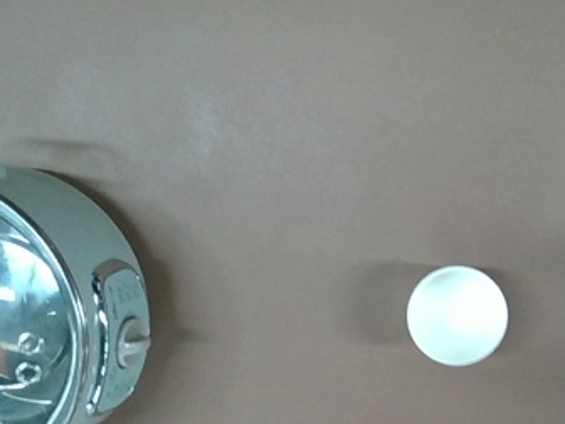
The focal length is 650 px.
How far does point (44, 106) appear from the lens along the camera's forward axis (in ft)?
2.041

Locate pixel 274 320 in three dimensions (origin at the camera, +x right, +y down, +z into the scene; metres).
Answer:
(-0.006, 0.099, 0.593)

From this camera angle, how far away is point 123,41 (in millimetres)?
609

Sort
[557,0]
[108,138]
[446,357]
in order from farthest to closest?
[108,138] → [557,0] → [446,357]

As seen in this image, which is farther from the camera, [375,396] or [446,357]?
[375,396]

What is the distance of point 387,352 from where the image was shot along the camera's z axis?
577 mm

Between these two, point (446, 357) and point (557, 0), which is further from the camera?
point (557, 0)

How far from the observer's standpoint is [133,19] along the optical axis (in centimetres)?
60.7

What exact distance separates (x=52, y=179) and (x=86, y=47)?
0.123 m

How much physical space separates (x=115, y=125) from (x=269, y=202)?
0.151m

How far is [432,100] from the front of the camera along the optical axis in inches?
22.23

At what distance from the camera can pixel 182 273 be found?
606 mm

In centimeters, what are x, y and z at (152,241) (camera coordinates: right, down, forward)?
(-11.4, 2.8, 61.0)

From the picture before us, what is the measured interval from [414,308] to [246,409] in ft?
0.672

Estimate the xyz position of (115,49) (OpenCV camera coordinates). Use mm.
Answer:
(-140, -137, 610)

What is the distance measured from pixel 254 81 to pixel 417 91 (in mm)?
141

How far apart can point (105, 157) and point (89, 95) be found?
5.4 cm

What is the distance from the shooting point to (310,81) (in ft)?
1.910

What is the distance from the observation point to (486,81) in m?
0.557

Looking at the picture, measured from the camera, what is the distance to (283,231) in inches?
23.22

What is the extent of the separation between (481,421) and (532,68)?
317 millimetres

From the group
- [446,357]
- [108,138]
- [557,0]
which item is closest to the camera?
[446,357]
